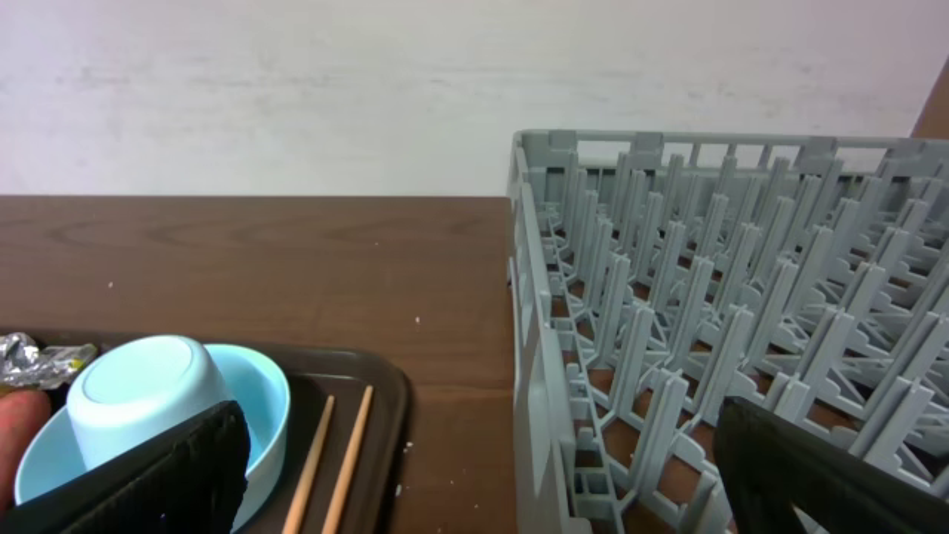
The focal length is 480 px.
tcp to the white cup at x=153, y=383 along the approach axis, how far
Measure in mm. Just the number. 98
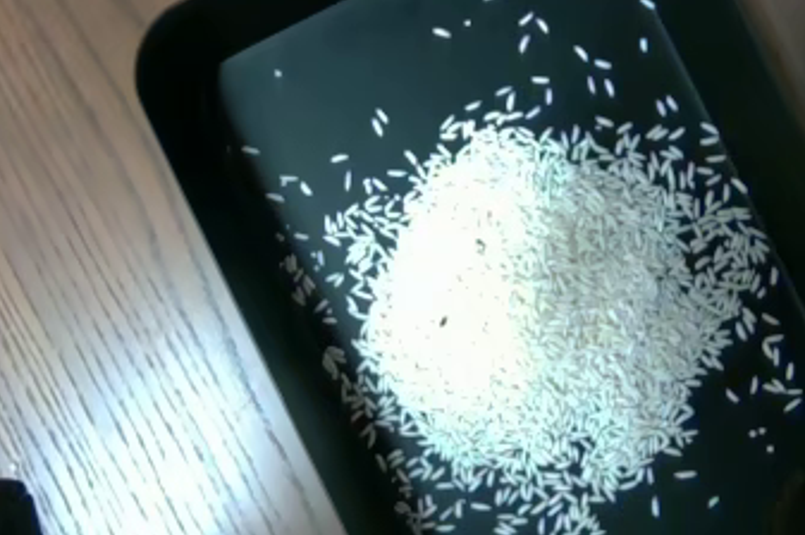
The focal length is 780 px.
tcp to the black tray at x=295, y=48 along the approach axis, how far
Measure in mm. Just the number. 219
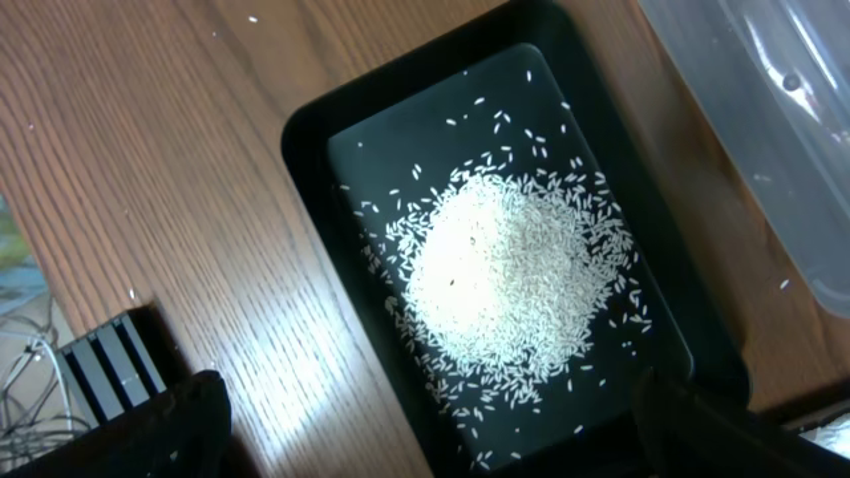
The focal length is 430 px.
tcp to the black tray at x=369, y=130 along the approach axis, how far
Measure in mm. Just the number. 219
